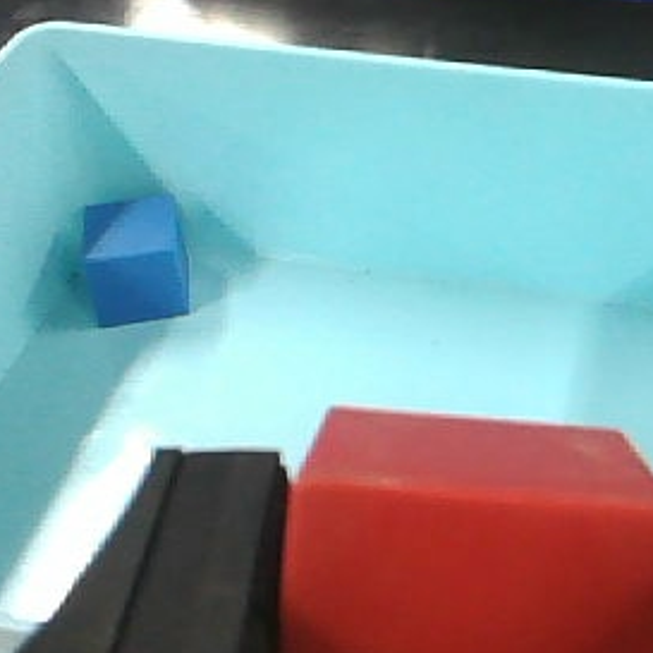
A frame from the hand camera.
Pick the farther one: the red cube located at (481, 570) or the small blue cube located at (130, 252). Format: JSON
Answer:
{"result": "small blue cube"}
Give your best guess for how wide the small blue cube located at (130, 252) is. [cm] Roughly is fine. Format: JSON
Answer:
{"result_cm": 4}
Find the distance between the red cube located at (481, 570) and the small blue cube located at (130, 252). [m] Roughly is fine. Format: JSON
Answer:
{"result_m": 0.36}
